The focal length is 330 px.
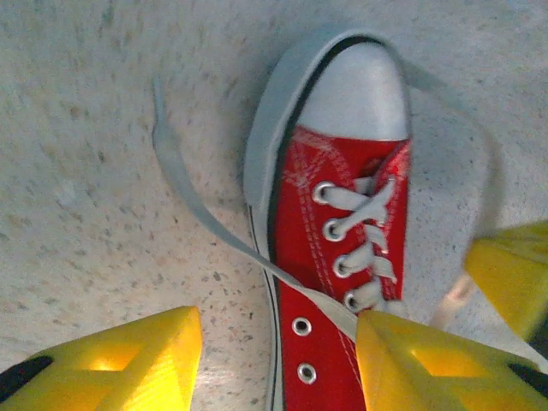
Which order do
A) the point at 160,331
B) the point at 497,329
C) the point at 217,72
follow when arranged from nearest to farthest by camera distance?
the point at 160,331 < the point at 217,72 < the point at 497,329

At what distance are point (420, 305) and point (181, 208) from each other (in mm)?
187

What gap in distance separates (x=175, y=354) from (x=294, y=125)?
0.301 ft

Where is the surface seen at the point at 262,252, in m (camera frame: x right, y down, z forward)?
(-0.005, 0.021, 0.149)

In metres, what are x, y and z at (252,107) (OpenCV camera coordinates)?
(-0.011, -0.048, 0.163)

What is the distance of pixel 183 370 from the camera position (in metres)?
0.079

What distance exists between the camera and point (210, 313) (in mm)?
161

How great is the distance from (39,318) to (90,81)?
9.3 centimetres

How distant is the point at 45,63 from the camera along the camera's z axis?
0.121 metres

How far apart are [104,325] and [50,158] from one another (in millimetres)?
71

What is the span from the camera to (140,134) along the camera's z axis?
0.455 feet

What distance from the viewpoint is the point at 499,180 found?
279 millimetres

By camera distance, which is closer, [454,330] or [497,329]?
[454,330]

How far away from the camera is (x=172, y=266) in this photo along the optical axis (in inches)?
5.90

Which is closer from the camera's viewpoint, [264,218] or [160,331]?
[160,331]

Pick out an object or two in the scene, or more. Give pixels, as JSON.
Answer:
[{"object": "loose lace", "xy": [182, 184]}]

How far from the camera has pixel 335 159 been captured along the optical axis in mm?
136

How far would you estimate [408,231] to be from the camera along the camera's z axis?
0.227 m
